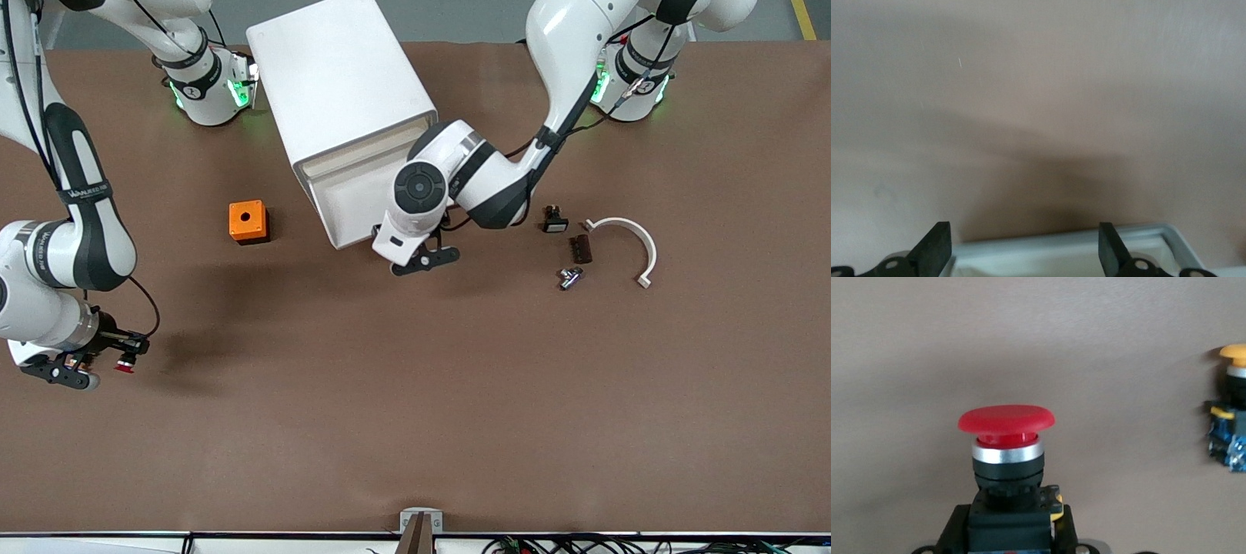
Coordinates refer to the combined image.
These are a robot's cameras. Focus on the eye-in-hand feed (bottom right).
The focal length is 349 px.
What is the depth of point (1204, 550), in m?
0.250
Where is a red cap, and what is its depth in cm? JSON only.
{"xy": [1006, 421], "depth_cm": 13.5}
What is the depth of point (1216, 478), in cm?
24.1
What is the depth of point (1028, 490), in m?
0.137
